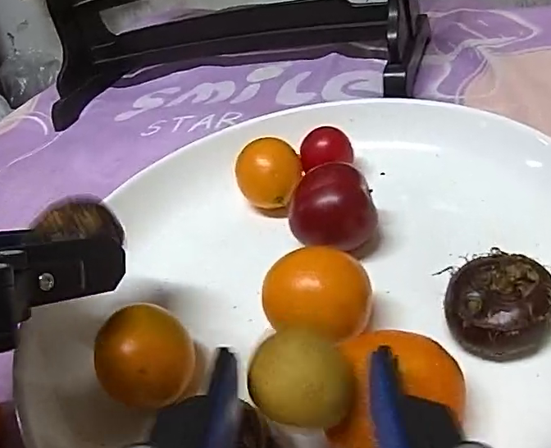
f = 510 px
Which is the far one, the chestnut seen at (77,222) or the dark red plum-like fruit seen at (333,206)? dark red plum-like fruit
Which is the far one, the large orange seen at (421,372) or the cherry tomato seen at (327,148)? cherry tomato
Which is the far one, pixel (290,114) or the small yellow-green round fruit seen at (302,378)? pixel (290,114)
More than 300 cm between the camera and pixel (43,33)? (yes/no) no
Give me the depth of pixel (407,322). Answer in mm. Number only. 188
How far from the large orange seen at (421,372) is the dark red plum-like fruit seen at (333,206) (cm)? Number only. 9.2
